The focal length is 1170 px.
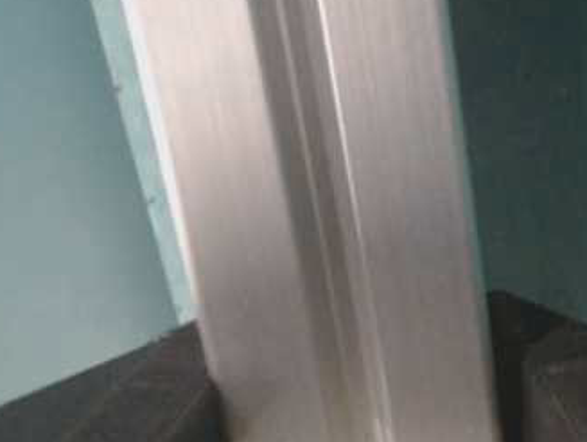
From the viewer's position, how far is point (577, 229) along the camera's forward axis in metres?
0.178

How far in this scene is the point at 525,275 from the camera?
18.3 cm

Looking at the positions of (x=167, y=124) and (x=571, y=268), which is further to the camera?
(x=571, y=268)

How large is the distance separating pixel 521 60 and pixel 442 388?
0.223 ft

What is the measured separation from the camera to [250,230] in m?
0.113

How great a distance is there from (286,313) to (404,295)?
1.2 centimetres

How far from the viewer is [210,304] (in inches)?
4.58

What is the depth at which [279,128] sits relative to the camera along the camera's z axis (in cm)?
11.0

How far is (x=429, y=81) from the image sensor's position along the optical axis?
109 mm

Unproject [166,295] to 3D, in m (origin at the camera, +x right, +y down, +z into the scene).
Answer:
(-0.021, 0.012, 0.196)

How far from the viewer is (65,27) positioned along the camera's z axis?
17.6 cm

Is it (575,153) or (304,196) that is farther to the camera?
(575,153)

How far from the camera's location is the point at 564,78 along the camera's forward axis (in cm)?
16.9

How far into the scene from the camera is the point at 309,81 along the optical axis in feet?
0.365

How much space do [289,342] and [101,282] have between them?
8.3cm

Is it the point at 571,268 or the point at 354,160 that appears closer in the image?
the point at 354,160

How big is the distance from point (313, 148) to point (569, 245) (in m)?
0.079

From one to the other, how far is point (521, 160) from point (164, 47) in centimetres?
8.0

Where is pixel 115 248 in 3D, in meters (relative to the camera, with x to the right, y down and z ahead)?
(-0.029, 0.005, 0.191)

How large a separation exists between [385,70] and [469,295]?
0.024 m

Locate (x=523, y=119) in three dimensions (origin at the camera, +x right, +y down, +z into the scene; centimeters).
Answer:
(3.4, -1.5, 17.2)
